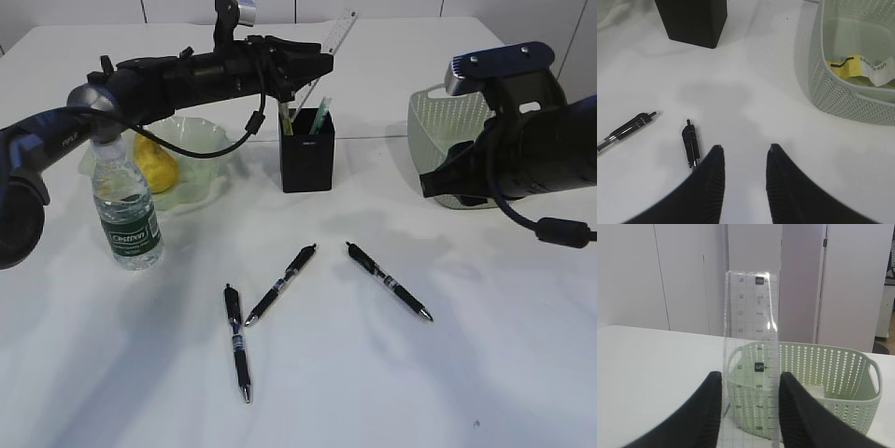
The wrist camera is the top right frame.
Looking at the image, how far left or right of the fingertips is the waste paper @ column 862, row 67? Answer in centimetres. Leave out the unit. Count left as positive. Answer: -15.6
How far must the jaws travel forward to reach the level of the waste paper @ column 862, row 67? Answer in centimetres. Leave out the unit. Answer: 18.7
